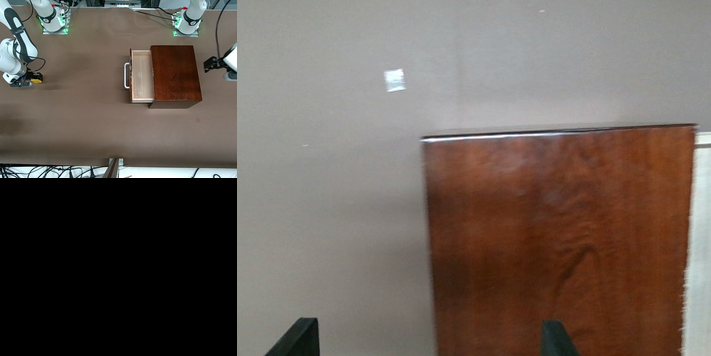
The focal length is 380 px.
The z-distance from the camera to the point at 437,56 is 541 mm.
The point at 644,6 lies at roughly 540 mm from the camera.
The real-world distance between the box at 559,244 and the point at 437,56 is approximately 323 mm.
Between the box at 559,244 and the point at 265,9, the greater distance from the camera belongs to the point at 265,9.
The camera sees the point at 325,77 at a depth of 539 mm.
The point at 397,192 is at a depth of 568 mm.
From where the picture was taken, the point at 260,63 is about 533 mm away.
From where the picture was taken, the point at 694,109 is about 563 mm away.
